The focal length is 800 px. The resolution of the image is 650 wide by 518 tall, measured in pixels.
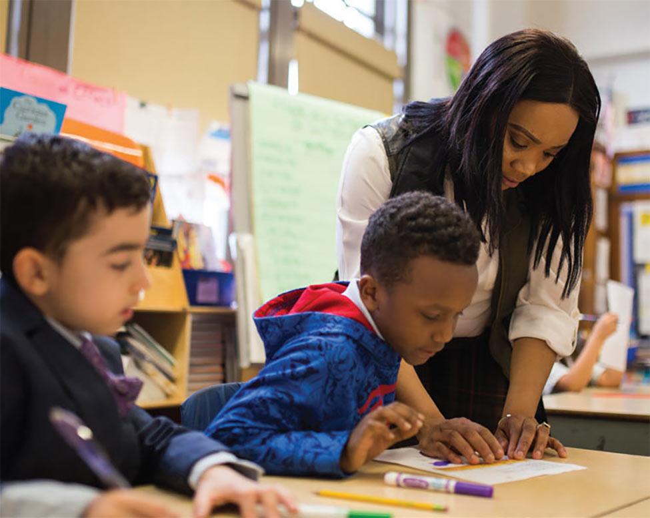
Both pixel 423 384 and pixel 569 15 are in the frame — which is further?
pixel 569 15

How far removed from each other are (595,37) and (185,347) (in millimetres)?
4581

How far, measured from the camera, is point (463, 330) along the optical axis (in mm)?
1621

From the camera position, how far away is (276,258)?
10.1 feet

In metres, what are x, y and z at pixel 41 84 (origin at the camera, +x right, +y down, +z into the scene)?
(-0.94, -0.58, 2.63)

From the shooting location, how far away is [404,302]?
3.79 feet

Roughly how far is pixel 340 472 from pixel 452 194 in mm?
714

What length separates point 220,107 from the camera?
367cm

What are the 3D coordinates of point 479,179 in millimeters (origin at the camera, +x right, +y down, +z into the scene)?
(285, -148, 1479)

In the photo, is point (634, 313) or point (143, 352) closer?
point (143, 352)

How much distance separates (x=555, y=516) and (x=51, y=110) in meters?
2.01

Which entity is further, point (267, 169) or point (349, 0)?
point (349, 0)

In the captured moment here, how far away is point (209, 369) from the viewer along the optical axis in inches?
124

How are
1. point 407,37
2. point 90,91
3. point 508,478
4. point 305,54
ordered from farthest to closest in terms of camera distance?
point 407,37 > point 305,54 > point 90,91 > point 508,478

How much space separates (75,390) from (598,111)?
3.83 ft

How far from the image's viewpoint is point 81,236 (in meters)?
0.79

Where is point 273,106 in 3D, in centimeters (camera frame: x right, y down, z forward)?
(-20, -61, 318)

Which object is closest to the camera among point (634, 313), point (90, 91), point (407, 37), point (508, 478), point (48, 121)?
point (508, 478)

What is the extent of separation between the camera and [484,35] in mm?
5605

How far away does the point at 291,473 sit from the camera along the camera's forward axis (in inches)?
40.1

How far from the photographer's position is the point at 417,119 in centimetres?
159

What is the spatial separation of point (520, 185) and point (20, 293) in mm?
1140

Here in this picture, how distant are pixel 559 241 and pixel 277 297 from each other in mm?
681
